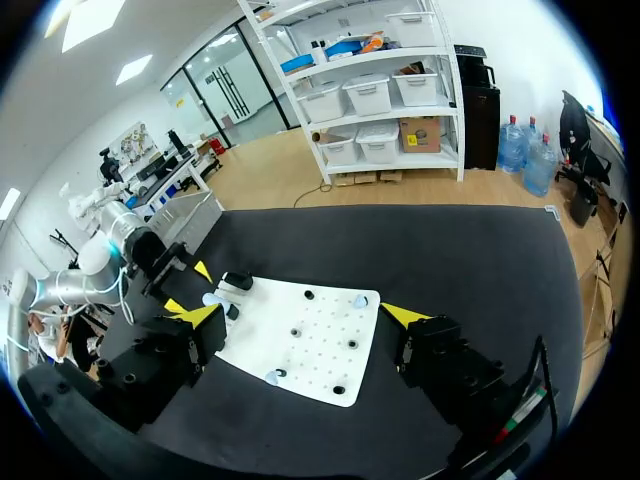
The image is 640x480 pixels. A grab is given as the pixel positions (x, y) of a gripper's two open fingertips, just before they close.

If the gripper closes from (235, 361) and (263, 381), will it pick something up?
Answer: No

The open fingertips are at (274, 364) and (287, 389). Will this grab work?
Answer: Yes

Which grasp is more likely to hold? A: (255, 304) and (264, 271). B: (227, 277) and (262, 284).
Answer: B

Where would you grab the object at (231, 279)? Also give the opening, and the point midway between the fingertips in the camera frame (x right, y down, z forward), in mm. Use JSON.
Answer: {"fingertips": [[236, 299], [247, 270]], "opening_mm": 61, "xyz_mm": [-117, 91, 358]}

